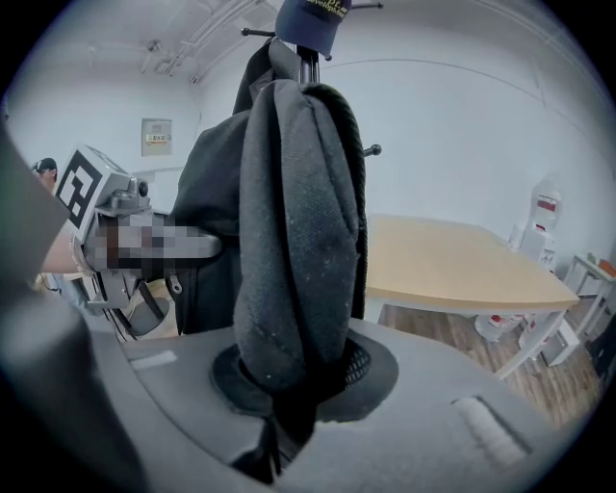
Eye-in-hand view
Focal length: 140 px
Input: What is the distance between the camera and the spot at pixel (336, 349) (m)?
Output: Roughly 0.066m from the viewpoint.
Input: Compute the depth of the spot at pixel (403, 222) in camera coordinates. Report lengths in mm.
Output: The spot at pixel (403, 222) sits about 834mm away.
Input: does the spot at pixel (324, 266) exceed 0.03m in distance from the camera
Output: yep
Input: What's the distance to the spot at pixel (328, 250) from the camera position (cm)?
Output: It's about 6.1cm away.
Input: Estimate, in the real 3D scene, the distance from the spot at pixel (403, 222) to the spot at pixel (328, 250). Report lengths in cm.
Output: approx 98.9cm
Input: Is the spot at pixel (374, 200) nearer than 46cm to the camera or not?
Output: nope
